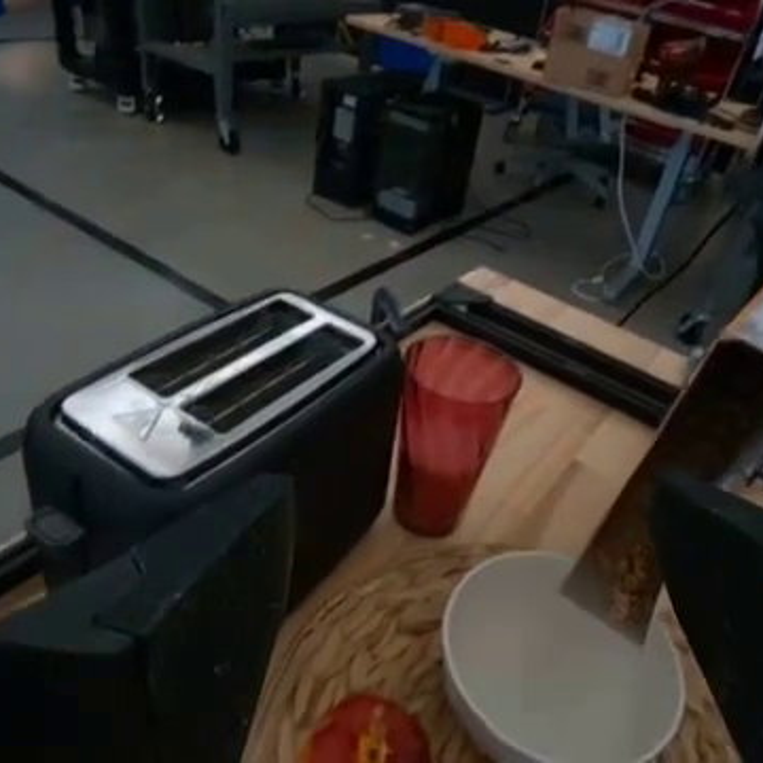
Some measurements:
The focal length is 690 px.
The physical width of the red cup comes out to 0.074 m.
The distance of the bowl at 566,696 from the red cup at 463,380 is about 0.245 m.
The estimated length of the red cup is 0.167 m.
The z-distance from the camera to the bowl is 0.456 m.
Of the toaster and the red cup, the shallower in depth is the toaster.
